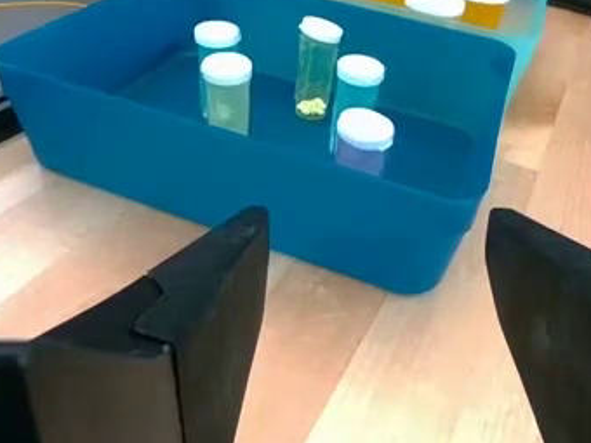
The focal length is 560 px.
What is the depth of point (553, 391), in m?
0.079
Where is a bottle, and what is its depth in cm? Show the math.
Pixel: (320, 35)
Edges: (313, 119), (321, 19)
Apparent size = √((321 - 313)² + (119 - 19)²) = 100 px
Physical size ≈ 6.9 cm
Distance from the camera = focal length × physical size / apparent size = 560 × 6.9 / 100 = 38.6 cm
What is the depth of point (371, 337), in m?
0.247
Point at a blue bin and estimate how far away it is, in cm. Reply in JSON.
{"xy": [98, 73], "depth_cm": 35.9}
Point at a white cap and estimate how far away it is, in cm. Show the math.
Pixel: (364, 127)
Edges: (338, 129), (393, 129)
Apparent size = 393 - 338 = 55 px
Physical size ≈ 2.6 cm
Distance from the camera = focal length × physical size / apparent size = 560 × 2.6 / 55 = 26.5 cm
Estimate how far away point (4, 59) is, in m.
0.291
